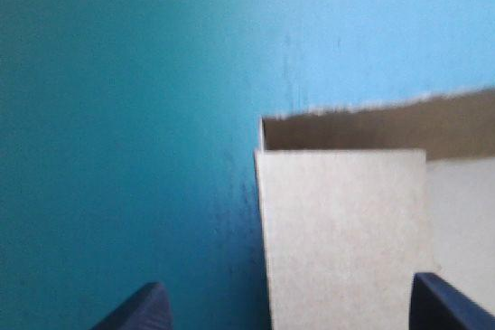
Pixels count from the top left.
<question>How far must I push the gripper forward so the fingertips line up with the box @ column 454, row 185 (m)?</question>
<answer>It's 0.187 m.</answer>
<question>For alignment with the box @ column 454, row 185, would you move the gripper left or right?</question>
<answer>Easy: right.</answer>
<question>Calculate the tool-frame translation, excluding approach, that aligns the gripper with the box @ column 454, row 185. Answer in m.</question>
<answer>You'd move 0.116 m right and 0.032 m down.</answer>
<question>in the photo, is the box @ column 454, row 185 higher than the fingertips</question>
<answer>Yes.</answer>
